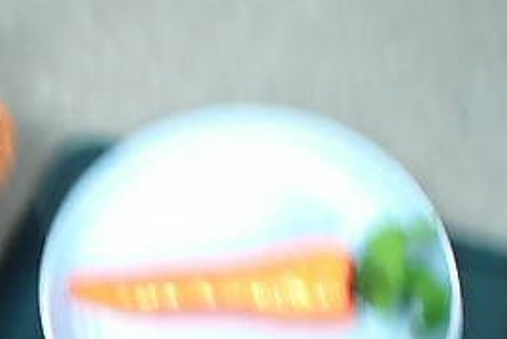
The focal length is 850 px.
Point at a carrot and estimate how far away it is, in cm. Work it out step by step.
Position in the image: (303, 285)
Endpoints: (70, 283), (352, 283)
Span in the image = 352 - 70 = 282 px
Physical span ≈ 13.3 cm
Distance = focal length · physical span / span in the image = 850 · 13.3 / 282 = 40.1 cm
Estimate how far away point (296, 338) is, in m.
0.410
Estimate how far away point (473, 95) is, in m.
0.489
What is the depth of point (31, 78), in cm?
52.4
